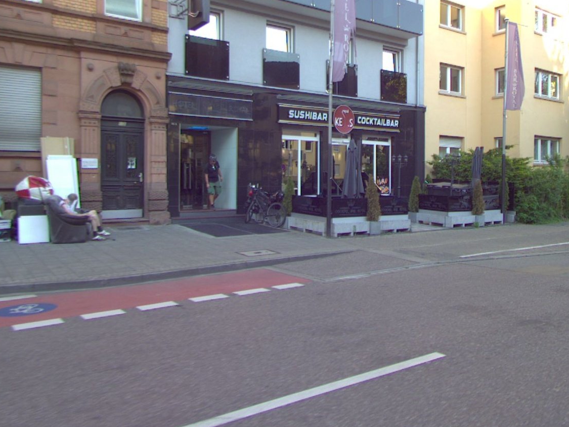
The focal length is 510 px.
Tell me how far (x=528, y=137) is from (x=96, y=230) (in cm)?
1850

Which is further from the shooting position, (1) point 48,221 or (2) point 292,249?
(1) point 48,221

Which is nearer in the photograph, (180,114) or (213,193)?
(180,114)

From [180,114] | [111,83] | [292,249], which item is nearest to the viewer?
[292,249]

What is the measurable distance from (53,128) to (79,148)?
81cm

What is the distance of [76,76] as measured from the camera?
13.6m

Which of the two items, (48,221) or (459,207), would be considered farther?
(459,207)

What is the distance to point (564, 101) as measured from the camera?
23.6m

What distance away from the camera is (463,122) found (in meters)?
22.5

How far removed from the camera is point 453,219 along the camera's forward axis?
1588cm

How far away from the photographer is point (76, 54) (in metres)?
13.5

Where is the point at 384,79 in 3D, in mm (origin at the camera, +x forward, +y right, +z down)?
(19360, 3909, -5045)

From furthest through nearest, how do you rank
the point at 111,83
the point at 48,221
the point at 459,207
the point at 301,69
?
the point at 301,69 > the point at 459,207 > the point at 111,83 > the point at 48,221

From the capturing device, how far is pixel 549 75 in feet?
75.9

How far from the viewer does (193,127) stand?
1720 cm

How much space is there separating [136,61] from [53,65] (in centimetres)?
213

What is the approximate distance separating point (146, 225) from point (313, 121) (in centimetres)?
687

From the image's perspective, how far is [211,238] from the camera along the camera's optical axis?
12224 mm

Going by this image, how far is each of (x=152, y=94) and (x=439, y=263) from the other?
30.6 feet

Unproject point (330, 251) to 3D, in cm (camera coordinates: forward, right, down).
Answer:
(1092, 100, 77)

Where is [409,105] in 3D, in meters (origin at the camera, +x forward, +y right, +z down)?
(18.62, 4.70, -3.90)

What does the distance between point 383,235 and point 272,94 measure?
633 centimetres

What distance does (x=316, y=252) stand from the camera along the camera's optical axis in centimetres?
1074
